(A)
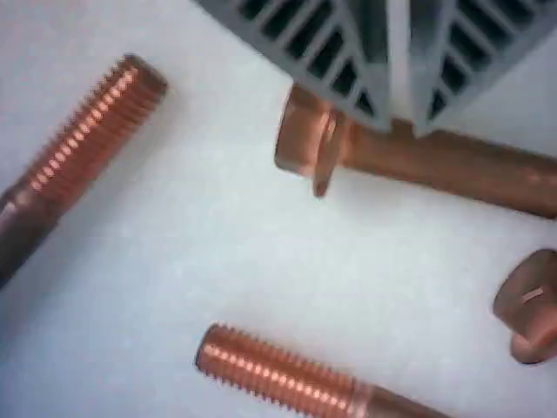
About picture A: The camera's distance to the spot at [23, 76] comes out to 5.8 inches.
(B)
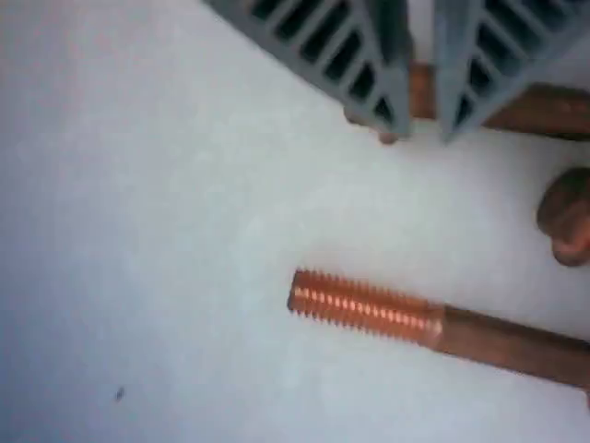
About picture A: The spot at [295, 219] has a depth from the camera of 5.9 inches.
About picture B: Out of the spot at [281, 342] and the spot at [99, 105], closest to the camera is the spot at [281, 342].
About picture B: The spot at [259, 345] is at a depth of 6.6 inches.
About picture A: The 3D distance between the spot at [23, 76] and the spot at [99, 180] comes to 1.9 inches.
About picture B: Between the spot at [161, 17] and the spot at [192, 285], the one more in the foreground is the spot at [192, 285].
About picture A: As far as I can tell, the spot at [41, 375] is 5.4 inches from the camera.
